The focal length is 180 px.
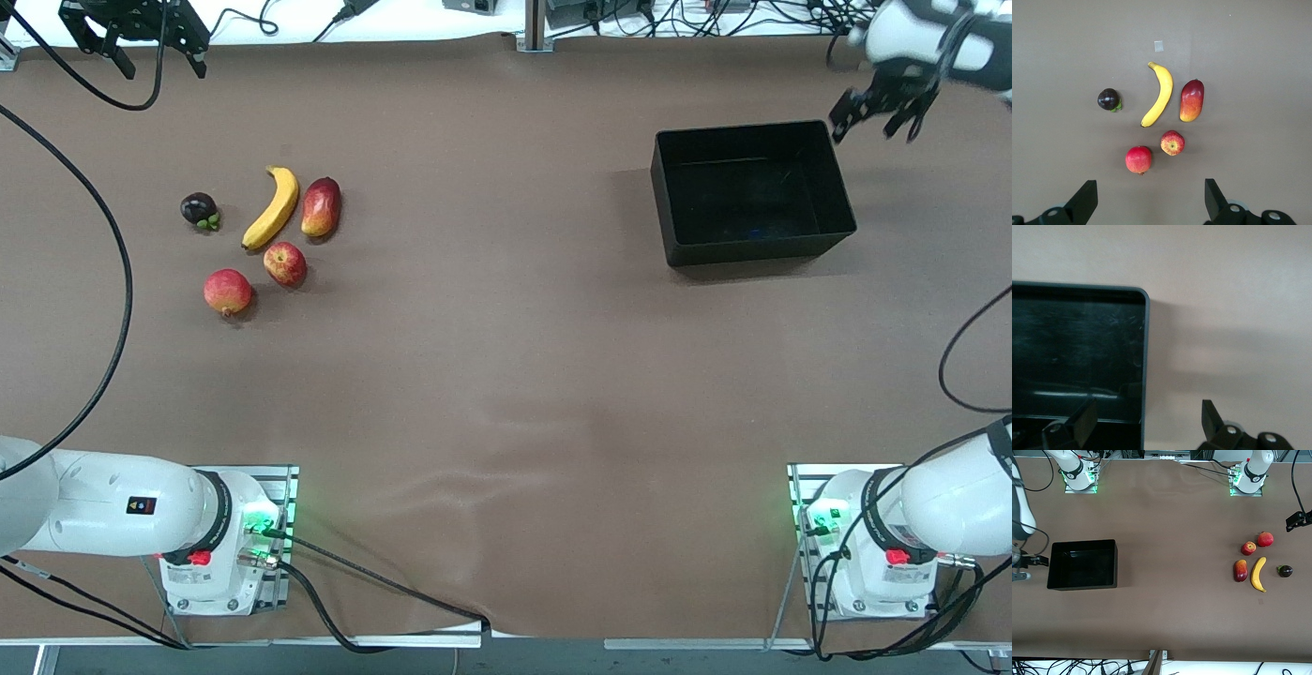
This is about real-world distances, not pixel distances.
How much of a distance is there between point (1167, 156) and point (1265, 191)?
0.342 meters

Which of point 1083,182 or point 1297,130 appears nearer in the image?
point 1297,130

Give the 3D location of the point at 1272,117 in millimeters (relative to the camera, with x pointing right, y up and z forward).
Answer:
(337, -15, 546)

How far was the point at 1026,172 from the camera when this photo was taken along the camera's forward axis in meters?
0.610

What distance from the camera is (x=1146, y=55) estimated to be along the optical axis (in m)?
0.532

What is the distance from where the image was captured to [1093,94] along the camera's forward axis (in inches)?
21.93

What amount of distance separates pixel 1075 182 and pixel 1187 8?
643 millimetres

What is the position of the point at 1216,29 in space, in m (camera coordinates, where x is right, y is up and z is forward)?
(0.154, 0.234, 0.512)

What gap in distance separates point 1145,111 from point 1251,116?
0.322 m

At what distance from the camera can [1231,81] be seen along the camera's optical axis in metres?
0.534

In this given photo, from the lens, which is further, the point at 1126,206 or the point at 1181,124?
the point at 1126,206

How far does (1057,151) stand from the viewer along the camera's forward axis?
0.592 meters

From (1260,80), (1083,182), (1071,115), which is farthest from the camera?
(1083,182)

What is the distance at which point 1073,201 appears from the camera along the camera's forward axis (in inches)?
4.61

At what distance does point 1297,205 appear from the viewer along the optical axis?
0.589m

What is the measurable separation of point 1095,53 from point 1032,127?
31.4 centimetres

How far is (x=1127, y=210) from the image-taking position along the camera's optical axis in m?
0.618

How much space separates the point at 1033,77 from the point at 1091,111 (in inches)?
7.88

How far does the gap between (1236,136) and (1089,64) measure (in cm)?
49.4

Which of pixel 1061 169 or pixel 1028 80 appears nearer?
pixel 1028 80

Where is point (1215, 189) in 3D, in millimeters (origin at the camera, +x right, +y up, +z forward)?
(38, -55, 128)

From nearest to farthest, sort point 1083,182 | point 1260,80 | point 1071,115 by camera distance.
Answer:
point 1260,80 < point 1071,115 < point 1083,182

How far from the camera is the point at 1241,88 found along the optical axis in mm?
536
